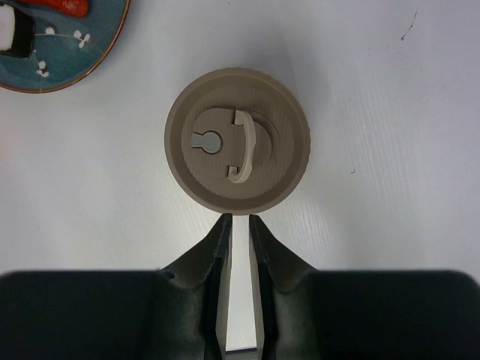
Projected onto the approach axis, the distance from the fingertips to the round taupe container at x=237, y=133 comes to 3.6 inches.
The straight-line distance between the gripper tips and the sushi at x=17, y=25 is 10.9 inches.
